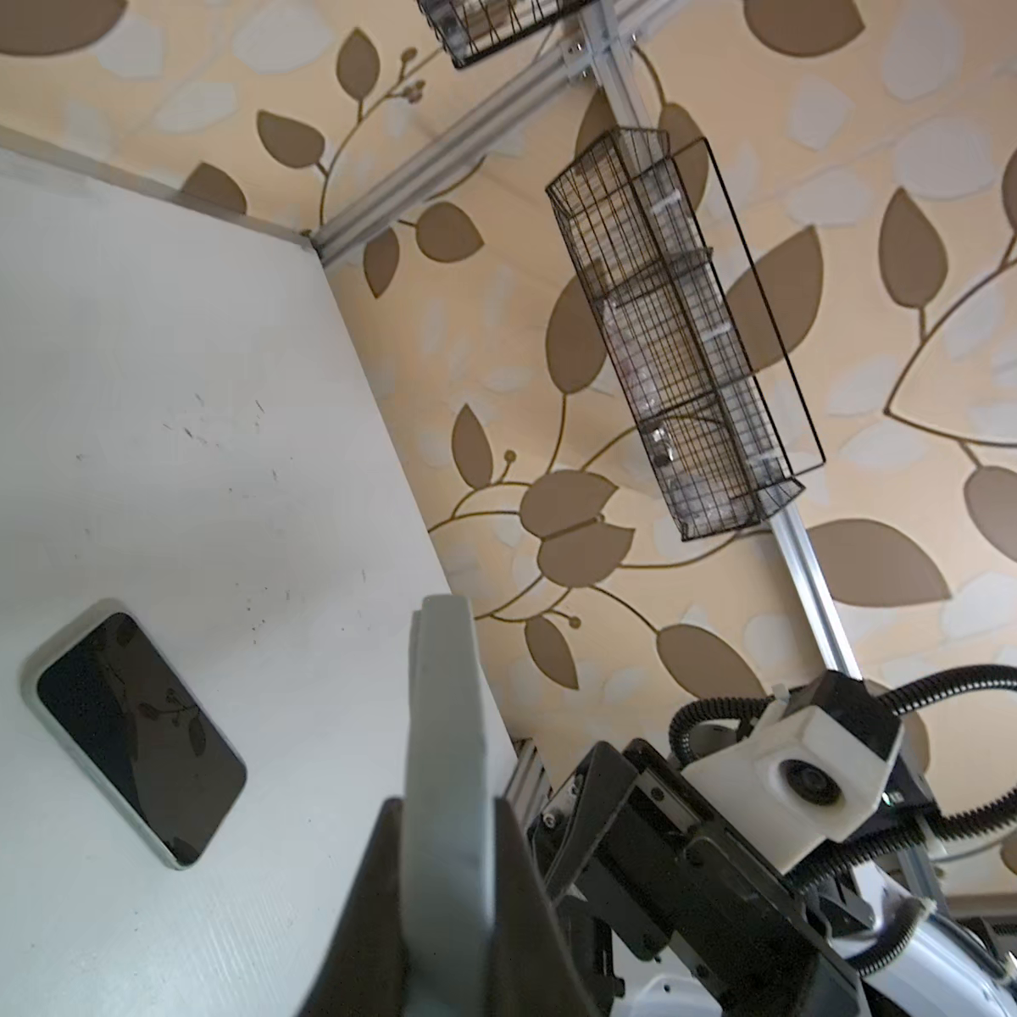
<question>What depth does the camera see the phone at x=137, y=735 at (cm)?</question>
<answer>The phone at x=137, y=735 has a depth from the camera of 34.9 cm.</answer>
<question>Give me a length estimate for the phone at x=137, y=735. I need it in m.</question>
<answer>End to end, the phone at x=137, y=735 spans about 0.148 m.</answer>
